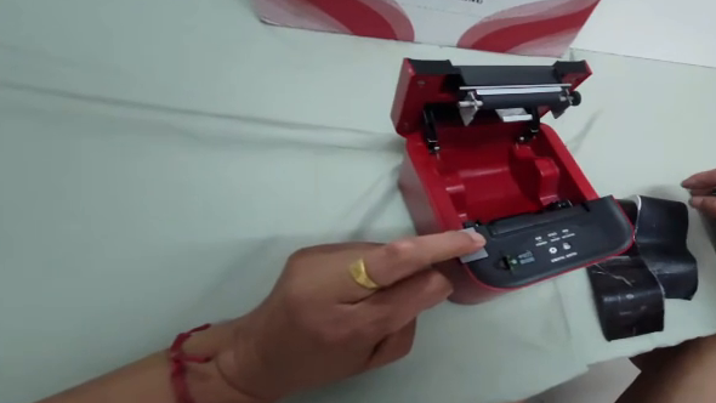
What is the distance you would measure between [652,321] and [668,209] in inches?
5.44

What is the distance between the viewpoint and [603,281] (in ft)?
0.918

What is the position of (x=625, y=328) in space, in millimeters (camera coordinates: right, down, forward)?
(196, 141, 266)

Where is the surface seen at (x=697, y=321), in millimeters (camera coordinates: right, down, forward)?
(277, 151, 267)

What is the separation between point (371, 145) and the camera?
358 mm

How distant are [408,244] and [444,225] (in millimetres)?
60

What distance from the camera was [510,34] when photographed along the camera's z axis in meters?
0.412

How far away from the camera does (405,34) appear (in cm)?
43.5

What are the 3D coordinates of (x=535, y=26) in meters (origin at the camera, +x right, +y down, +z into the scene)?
(0.179, -0.268, 0.391)

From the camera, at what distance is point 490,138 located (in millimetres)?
313

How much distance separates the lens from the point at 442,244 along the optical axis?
0.196m

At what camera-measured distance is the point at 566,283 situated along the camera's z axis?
11.62 inches

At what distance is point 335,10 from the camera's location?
417 millimetres

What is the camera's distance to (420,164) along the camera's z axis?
0.864ft
